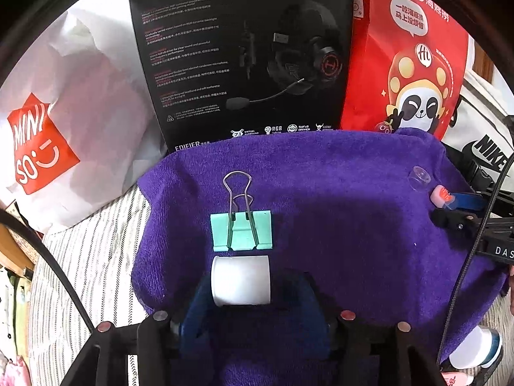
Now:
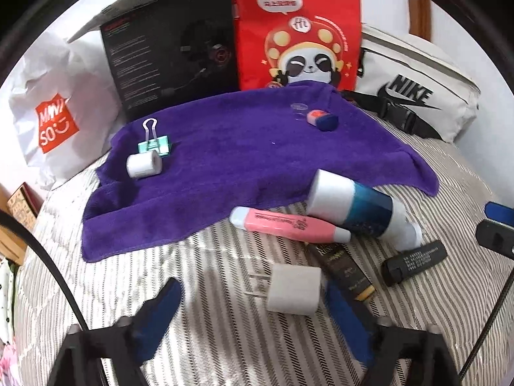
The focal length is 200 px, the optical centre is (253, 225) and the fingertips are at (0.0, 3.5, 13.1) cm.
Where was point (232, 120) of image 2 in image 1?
[342, 180]
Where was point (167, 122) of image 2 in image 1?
[248, 164]
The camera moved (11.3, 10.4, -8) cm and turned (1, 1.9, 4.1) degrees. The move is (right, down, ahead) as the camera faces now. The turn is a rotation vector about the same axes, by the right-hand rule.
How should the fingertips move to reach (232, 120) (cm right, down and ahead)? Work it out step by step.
In image 1: (342, 180)
Lens distortion: too large to triangulate
Depth by eye ≈ 26.0 cm
Right of the camera ≈ -3.1 cm
Down from the camera ≈ -15.1 cm
From the fingertips = (right, down, depth) − fingertips = (-3.1, -15.1, 26.0) − (0.0, 3.5, 13.1) = (-3.1, -18.6, 12.9) cm
If I closed now, would that point be between the fingertips? no
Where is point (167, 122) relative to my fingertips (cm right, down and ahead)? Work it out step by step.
In image 1: (248, 164)
Lens distortion: too large to triangulate
Depth by eye ≈ 25.1 cm
Right of the camera ≈ -12.9 cm
Down from the camera ≈ -15.5 cm
From the fingertips = (right, down, depth) − fingertips = (-12.9, -15.5, 25.1) − (0.0, 3.5, 13.1) = (-12.9, -19.0, 12.0) cm
If I closed now, would that point be between the fingertips? no
